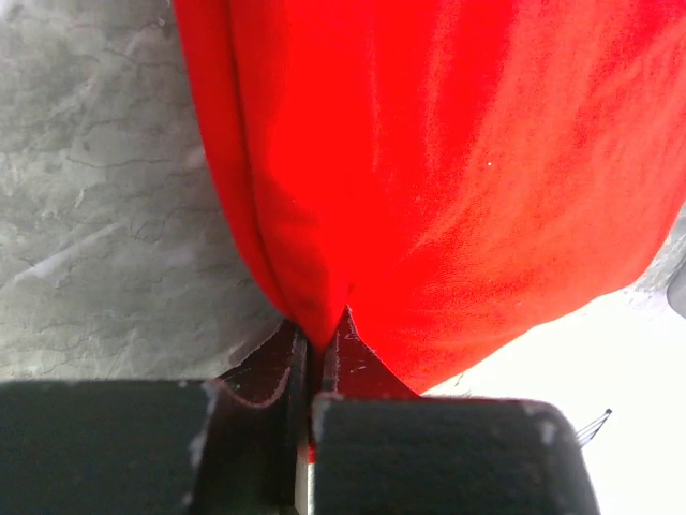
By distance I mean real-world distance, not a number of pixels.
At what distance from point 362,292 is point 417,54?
77 millimetres

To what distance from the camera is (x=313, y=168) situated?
11.3 centimetres

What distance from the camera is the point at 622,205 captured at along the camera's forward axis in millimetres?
226

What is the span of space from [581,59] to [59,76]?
168 mm

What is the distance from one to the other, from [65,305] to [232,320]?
4.8cm

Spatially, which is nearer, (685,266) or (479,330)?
(479,330)

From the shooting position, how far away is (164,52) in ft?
0.292

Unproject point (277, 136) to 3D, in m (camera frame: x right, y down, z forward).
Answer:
(-0.016, -0.030, 0.104)

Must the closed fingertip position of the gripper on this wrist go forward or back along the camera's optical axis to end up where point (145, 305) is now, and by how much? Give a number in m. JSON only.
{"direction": "back", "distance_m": 0.032}

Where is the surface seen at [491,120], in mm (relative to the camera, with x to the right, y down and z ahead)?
(51, -48, 142)

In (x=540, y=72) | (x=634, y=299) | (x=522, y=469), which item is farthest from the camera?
(x=634, y=299)

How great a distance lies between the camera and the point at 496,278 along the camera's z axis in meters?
0.188

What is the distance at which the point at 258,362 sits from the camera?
0.090 meters

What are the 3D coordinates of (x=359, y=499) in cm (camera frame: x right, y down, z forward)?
(0.1, 1.7, 2.9)

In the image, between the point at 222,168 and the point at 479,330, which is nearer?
the point at 222,168

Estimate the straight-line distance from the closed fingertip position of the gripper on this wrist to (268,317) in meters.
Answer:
0.020

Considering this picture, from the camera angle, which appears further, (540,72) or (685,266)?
(685,266)

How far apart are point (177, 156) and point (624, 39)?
175mm

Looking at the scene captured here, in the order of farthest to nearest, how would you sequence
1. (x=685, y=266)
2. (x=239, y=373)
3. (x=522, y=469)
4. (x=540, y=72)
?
(x=685, y=266) > (x=540, y=72) > (x=239, y=373) > (x=522, y=469)

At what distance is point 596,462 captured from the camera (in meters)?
0.797

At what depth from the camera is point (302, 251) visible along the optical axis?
11.9 cm

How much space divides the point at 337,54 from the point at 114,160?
5.8 centimetres

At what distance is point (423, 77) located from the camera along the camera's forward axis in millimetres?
120

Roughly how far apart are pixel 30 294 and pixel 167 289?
0.104ft

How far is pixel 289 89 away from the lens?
0.100m

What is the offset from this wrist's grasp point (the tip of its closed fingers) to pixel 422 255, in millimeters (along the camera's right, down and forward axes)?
(36, -19, 4)

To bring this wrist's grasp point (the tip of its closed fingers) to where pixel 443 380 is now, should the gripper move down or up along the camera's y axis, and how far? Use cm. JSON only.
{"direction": "down", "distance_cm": 4.3}
